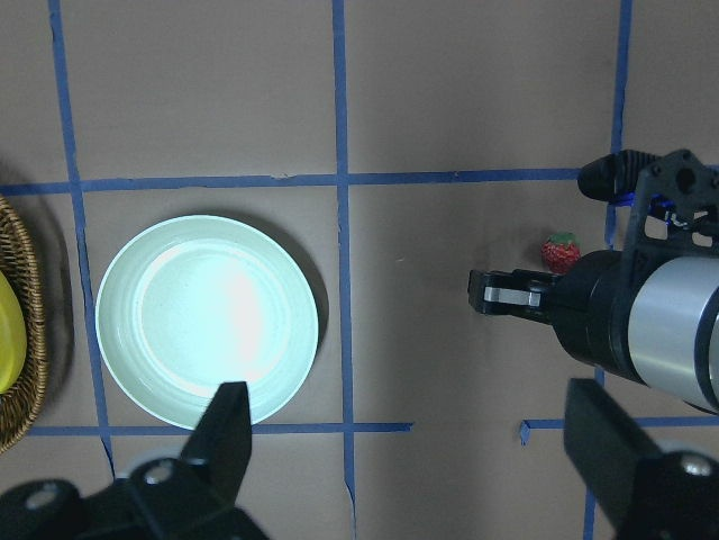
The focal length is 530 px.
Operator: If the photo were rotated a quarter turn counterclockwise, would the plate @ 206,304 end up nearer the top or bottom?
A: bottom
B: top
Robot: A: bottom
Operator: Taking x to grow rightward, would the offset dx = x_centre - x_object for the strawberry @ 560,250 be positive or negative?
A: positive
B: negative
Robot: B: negative
